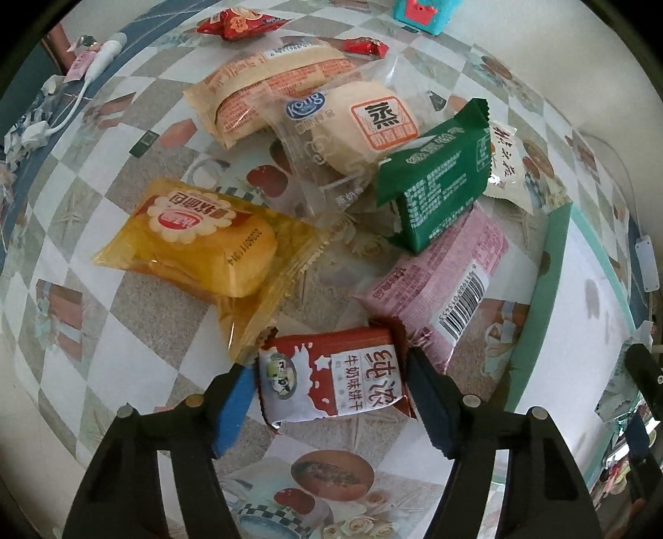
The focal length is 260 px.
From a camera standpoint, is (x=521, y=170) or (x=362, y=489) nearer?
(x=362, y=489)

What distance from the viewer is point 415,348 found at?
105 millimetres

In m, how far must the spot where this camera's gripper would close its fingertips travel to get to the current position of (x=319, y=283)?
0.037

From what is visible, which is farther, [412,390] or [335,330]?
[335,330]

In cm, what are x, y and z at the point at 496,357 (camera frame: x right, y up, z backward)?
(11.6, -5.0, -14.6)

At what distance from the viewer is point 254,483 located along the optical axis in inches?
4.65

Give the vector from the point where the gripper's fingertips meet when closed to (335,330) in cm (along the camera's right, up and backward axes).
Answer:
(0.3, 1.0, -0.7)

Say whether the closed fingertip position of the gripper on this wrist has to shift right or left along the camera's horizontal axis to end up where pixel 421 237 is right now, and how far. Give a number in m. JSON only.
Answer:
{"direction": "right", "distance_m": 0.041}

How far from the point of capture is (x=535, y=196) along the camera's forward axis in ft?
0.556

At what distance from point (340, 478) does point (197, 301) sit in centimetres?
13.8

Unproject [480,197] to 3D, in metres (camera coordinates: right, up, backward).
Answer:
(0.113, 0.065, -0.159)

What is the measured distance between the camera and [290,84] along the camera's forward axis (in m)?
0.104

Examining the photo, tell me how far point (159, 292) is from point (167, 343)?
0.031 metres

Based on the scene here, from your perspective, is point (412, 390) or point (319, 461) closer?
point (412, 390)

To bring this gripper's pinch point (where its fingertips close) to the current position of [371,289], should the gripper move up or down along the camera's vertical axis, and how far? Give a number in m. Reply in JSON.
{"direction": "up", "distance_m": 0.033}

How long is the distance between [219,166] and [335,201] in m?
0.084

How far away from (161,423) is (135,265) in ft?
0.273

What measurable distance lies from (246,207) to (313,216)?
0.045 meters

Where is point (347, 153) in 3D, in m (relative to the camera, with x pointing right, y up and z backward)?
(0.008, 0.059, -0.104)

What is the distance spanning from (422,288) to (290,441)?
111 mm

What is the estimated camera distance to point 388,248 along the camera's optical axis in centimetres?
14.6

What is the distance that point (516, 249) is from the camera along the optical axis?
0.158 meters

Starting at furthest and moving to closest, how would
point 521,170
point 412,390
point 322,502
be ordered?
point 521,170 > point 322,502 > point 412,390

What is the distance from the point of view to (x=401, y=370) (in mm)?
112

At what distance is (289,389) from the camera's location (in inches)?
4.17

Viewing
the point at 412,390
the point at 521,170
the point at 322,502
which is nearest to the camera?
the point at 412,390

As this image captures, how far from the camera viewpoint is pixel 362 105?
97 millimetres
